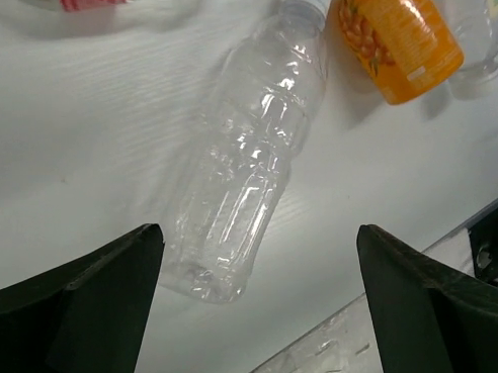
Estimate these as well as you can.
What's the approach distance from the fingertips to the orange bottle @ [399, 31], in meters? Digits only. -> 0.165
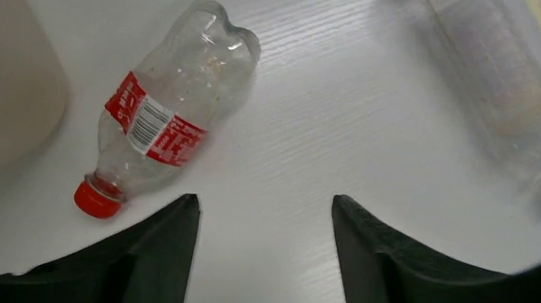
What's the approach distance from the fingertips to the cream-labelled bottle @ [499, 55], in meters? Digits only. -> 0.176
